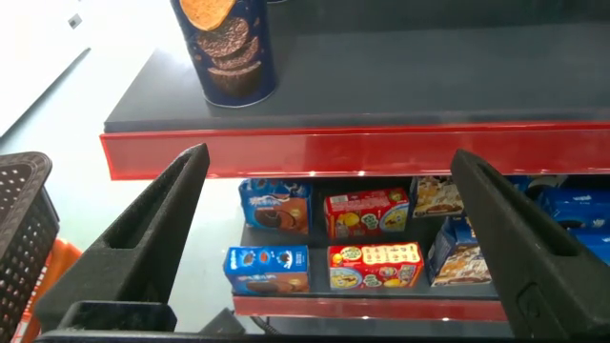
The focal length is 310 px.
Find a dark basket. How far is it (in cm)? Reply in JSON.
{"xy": [29, 215], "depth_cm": 26.9}
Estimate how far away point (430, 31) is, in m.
0.31
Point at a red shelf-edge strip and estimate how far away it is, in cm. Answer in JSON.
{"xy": [558, 147], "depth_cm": 23.9}
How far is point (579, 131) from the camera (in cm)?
23.2
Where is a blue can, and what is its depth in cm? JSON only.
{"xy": [223, 24], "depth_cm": 20.2}
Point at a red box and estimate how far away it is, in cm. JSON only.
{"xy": [372, 266], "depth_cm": 46.8}
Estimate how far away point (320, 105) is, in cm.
24.7
